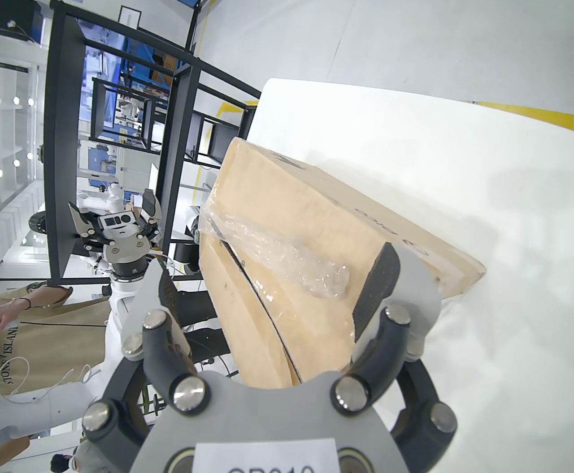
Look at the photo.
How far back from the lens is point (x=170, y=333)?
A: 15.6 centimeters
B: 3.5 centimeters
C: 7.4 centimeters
C
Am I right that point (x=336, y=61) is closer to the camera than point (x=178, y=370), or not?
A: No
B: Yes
A
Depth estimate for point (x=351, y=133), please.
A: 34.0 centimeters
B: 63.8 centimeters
A
